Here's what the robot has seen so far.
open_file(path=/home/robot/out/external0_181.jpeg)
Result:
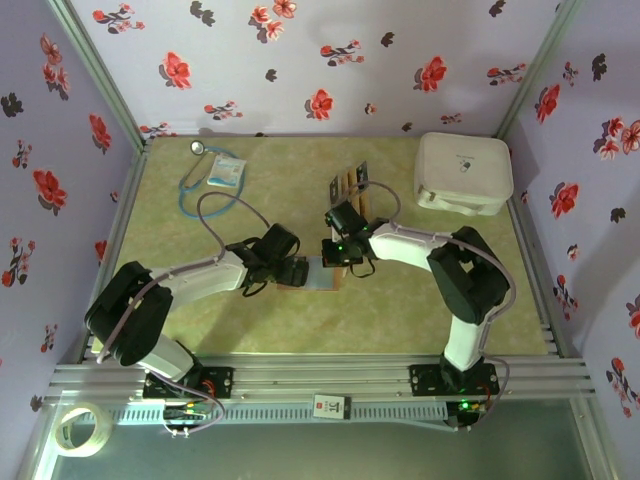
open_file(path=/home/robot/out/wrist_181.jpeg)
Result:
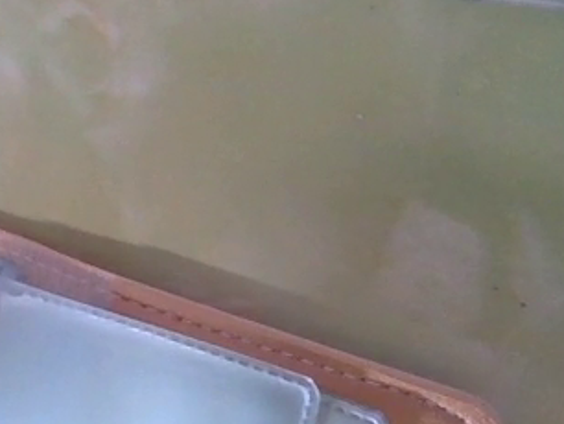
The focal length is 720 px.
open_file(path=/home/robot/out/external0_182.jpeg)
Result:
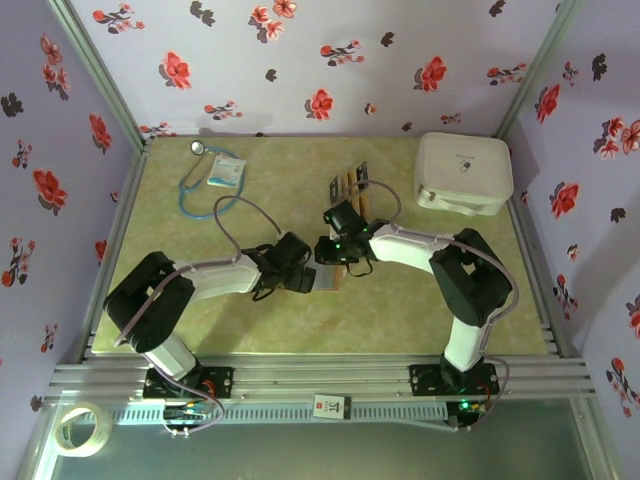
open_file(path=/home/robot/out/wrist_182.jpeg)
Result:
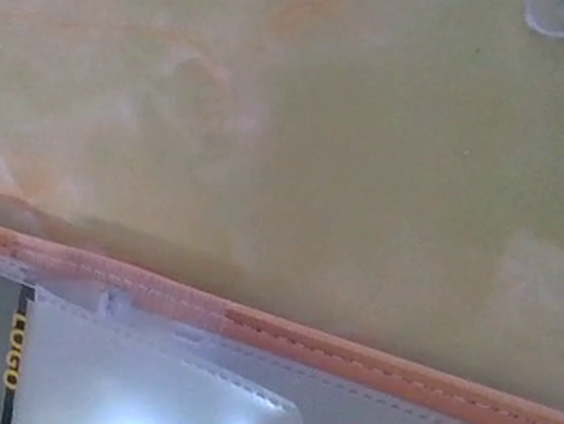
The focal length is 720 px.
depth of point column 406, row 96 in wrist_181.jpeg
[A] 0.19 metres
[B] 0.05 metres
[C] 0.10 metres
[C] 0.10 metres
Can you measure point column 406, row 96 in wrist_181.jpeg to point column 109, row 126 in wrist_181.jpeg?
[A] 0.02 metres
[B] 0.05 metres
[B] 0.05 metres
